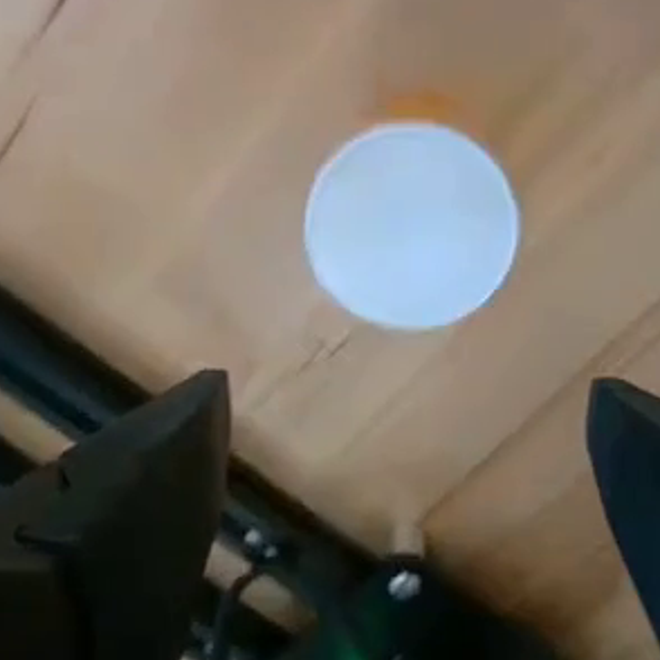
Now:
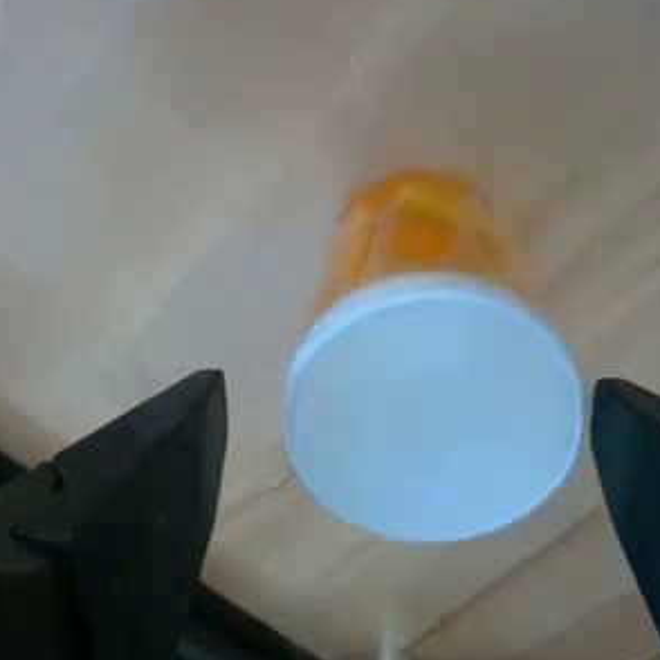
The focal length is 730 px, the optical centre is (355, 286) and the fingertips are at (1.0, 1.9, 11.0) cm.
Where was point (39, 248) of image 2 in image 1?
[114, 168]
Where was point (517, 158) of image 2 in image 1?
[483, 74]
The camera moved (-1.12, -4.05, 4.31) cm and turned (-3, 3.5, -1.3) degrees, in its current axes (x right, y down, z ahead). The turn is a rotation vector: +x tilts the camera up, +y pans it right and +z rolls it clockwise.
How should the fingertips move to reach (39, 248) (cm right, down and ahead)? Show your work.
In image 1: (114, 168)
Lens distortion: small
Without the rotation = (114, 168) rotated by (3, -3.5, 1.3) degrees = (64, 119)
Shift in y = 119 − 248 = -129 px
Pixels from centre = 119 − 286 = -167 px
Depth = (focal length × move down − pixels from centre × move ahead) / shift = (730 × (-4.05) − (-167) × 4.31) / (-129) = (-2956.5 − (-719.77)) / (-129) = -2236.73 / (-129) = 17.3 cm
Right of the camera = (x − centre x) × depth / focal length = (39 − 355) × 17.3 / 730 = -7.5 cm
Down from the camera = (y − centre y) × depth / focal length = (248 − 286) × 17.3 / 730 = -0.9 cm
From the fingertips = (right, down, depth) − fingertips = (-7.5, -0.9, 17.3) − (1.0, 1.9, 11.0) = (-8.5, -2.8, 6.3) cm
Between the fingers? no
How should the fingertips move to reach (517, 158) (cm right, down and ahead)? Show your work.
In image 1: (483, 74)
Lens distortion: small
Without the rotation = (483, 74) rotated by (3, -3.5, 1.3) degrees = (444, 37)
Shift in y = 37 − 158 = -121 px
Pixels from centre = 37 − 286 = -249 px
Depth = (focal length × move down − pixels from centre × move ahead) / shift = (730 × (-4.05) − (-249) × 4.31) / (-121) = (-2956.5 − (-1073.19)) / (-121) = -1883.31 / (-121) = 15.6 cm
Right of the camera = (x − centre x) × depth / focal length = (517 − 355) × 15.6 / 730 = 3.5 cm
Down from the camera = (y − centre y) × depth / focal length = (158 − 286) × 15.6 / 730 = -2.7 cm
From the fingertips = (right, down, depth) − fingertips = (3.5, -2.7, 15.6) − (1.0, 1.9, 11.0) = (2.5, -4.6, 4.6) cm
Between the fingers? no
